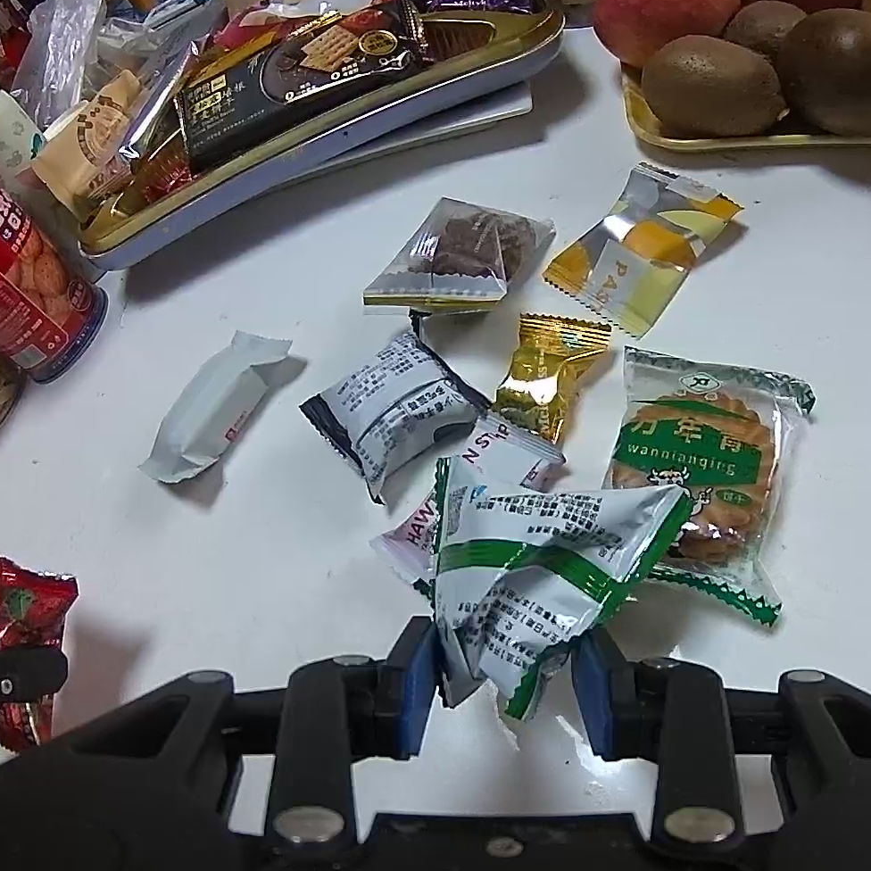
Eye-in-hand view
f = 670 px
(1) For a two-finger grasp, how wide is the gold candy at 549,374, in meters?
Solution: Approximately 0.03 m.
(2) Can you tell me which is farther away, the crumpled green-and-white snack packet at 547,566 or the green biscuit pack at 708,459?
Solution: It's the green biscuit pack.
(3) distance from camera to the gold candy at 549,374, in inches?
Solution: It's roughly 9 in from the lens.
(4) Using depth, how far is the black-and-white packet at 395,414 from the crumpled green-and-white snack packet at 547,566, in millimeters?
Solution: About 107 mm, straight-line.
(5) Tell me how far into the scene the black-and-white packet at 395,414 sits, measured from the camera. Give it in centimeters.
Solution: Estimated at 22 cm.
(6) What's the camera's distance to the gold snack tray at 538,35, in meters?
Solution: Looks like 0.28 m.
